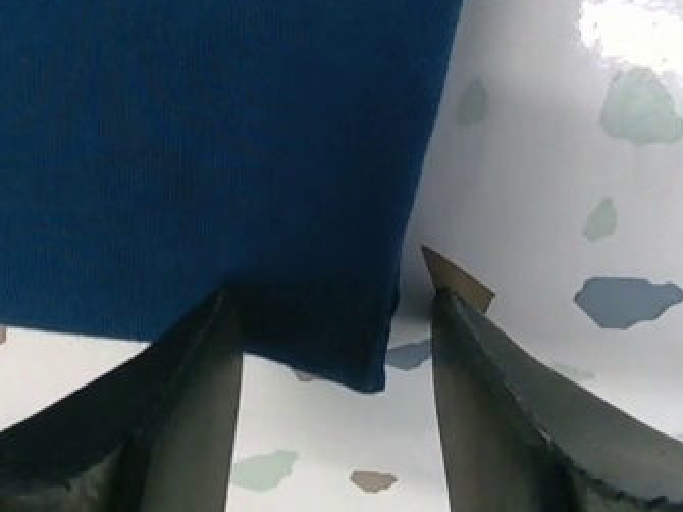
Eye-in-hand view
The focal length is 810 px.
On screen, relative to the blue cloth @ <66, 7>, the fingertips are lower.
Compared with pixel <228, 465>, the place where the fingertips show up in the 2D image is higher.
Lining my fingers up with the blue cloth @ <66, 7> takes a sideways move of 0.039 meters left.
